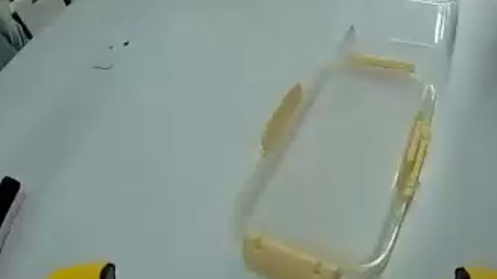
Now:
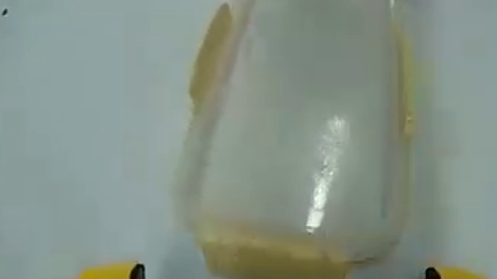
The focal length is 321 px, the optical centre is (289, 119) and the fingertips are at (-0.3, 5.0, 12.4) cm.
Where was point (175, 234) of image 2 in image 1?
[227, 239]
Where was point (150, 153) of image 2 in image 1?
[224, 180]
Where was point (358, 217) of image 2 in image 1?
[355, 247]
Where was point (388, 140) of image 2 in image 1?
[392, 198]
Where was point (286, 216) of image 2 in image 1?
[309, 237]
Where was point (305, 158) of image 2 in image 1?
[330, 202]
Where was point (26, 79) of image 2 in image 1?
[136, 102]
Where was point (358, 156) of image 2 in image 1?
[367, 207]
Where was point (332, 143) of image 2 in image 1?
[352, 195]
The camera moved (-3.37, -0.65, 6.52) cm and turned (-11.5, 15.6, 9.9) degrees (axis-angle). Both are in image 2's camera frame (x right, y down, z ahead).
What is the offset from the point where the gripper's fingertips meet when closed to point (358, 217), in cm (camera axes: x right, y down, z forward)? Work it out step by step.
Same point in image 1: (355, 247)
Lens distortion: large, but it mostly cancels out here
Without the rotation = (355, 247) rotated by (11.5, -15.6, -9.9) degrees = (280, 170)
Parallax in x = 280 − 358 = -78 px
Pixels from centre = 280 − 289 = -9 px
Depth = (focal length × move right − pixels from centre × move ahead) ÷ parallax = (321 × (-3.37) − (-9) × 6.52) ÷ (-78) = (-1081.77 − (-58.68)) ÷ (-78) = -1023.09 ÷ (-78) = 13.1 cm
Right of the camera ≈ 3.0 cm
Down from the camera ≈ 4.2 cm
From the fingertips = (right, down, depth) − fingertips = (3.0, 4.2, 13.1) − (-0.3, 5.0, 12.4) = (3.3, -0.8, 0.7) cm
Between the fingers? maybe
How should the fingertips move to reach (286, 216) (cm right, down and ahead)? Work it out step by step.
Same point in image 1: (309, 237)
Lens distortion: small
Without the rotation = (309, 237) rotated by (11.5, -15.6, -9.9) degrees = (236, 171)
Parallax in x = 236 − 286 = -50 px
Pixels from centre = 236 − 289 = -53 px
Depth = (focal length × move right − pixels from centre × move ahead) ÷ parallax = (321 × (-3.37) − (-53) × 6.52) ÷ (-50) = (-1081.77 − (-345.56)) ÷ (-50) = -736.21 ÷ (-50) = 14.7 cm
Right of the camera = (x − centre x) × depth ÷ focal length = (286 − 289) × 14.7 ÷ 321 = -0.1 cm
Down from the camera = (y − centre y) × depth ÷ focal length = (216 − 119) × 14.7 ÷ 321 = 4.4 cm
From the fingertips = (right, down, depth) − fingertips = (-0.1, 4.4, 14.7) − (-0.3, 5.0, 12.4) = (0.2, -0.6, 2.3) cm
Between the fingers? no
